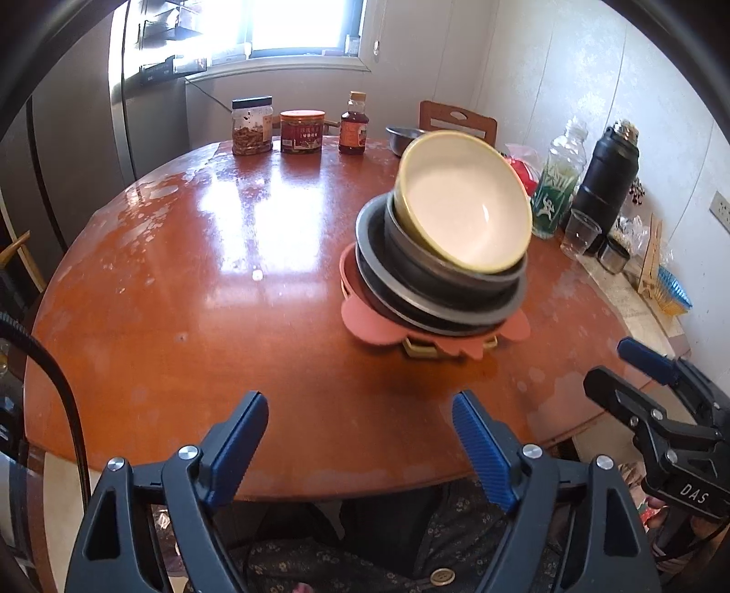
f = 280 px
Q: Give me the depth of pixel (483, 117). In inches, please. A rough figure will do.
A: Approximately 41 inches.
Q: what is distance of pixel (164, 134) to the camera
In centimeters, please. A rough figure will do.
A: About 77 centimeters from the camera.
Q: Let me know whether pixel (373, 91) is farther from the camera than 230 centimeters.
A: no
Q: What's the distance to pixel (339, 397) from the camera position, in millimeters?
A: Roughly 188 millimeters.
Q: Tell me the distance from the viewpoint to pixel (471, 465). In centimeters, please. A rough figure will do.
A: Pixel (471, 465) sits about 16 centimeters away.
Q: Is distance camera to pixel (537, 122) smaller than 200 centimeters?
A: yes
